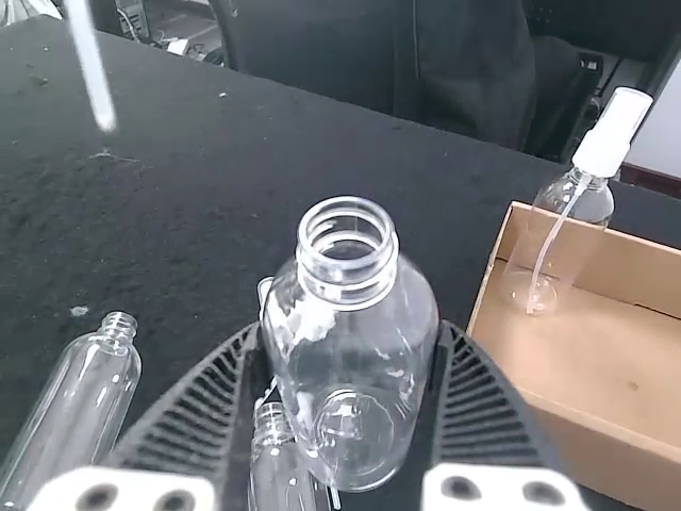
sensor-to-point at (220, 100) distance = 466 mm
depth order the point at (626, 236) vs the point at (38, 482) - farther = the point at (626, 236)
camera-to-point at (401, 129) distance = 444 mm
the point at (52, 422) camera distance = 228 mm
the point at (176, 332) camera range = 293 mm
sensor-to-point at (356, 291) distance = 101 mm
